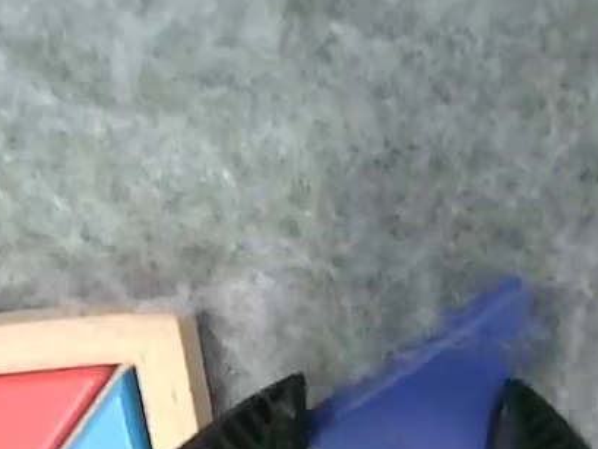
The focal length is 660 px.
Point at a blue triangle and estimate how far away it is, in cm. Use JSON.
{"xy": [402, 435], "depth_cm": 11.8}
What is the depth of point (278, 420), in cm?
11.1
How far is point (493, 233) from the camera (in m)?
0.118
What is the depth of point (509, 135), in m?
0.113
